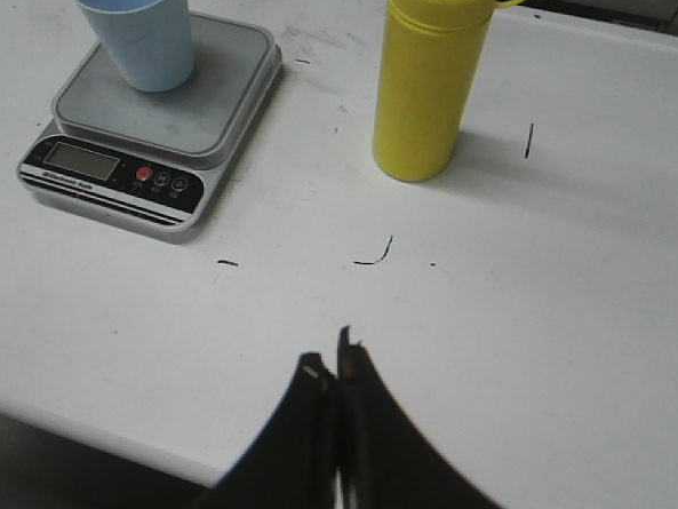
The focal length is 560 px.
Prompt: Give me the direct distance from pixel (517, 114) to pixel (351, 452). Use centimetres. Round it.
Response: 45

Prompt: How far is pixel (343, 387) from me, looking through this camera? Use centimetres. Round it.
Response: 10

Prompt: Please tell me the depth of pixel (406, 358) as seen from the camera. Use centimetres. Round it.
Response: 38

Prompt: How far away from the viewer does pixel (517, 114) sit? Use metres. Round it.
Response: 0.48

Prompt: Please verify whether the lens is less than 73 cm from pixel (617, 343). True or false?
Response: True.

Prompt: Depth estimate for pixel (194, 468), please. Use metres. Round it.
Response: 0.34

